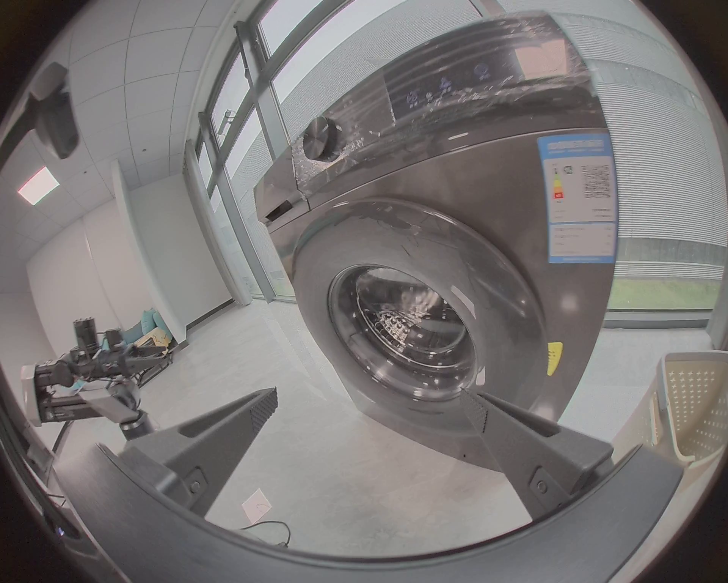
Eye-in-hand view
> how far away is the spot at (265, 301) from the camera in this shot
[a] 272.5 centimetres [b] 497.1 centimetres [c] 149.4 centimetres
[a]
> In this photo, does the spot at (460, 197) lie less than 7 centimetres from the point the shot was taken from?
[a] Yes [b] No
[b]
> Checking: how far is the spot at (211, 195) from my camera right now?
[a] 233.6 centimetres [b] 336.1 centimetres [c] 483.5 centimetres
[a]
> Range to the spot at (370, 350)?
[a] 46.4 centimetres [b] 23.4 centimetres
[a]
